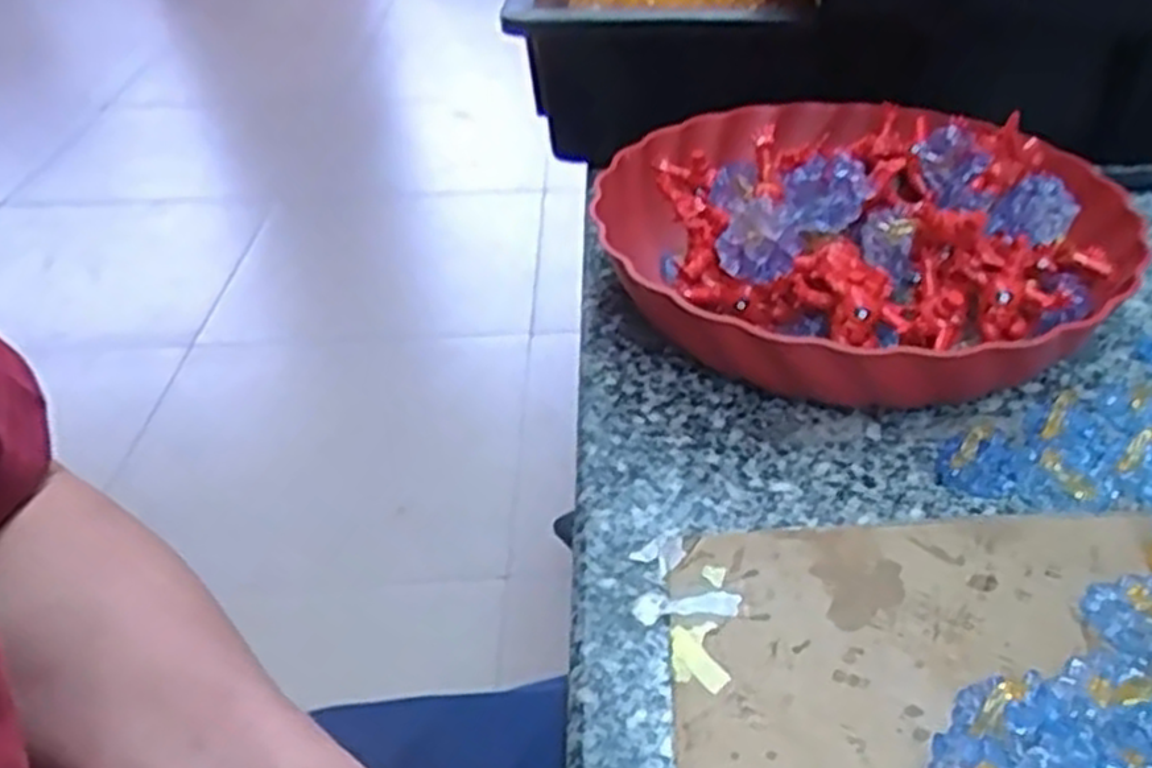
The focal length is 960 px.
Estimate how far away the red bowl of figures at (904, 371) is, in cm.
44.3
